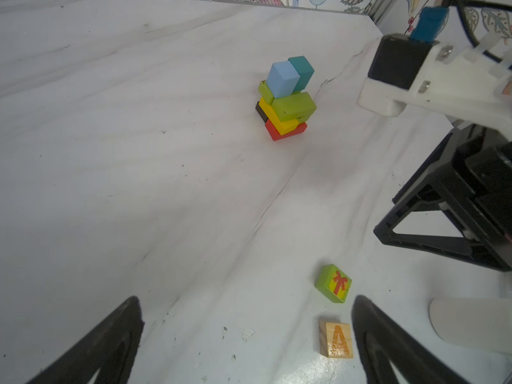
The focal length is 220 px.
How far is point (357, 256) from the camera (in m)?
0.290
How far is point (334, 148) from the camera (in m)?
0.361
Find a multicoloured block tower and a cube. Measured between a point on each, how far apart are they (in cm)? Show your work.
Multicoloured block tower: at (285, 107), depth: about 30.0 cm
Cube: at (283, 76), depth: about 27.9 cm
Gap across the image: about 3.0 cm
Depth gap = 30.0 - 27.9 = 2.1 cm
Total distance = sqrt(gap across the image^2 + depth gap^2) = sqrt(3.0^2 + 2.1^2) = 3.7 cm
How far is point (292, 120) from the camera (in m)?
0.315
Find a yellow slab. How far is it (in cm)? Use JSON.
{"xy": [287, 125], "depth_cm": 31.1}
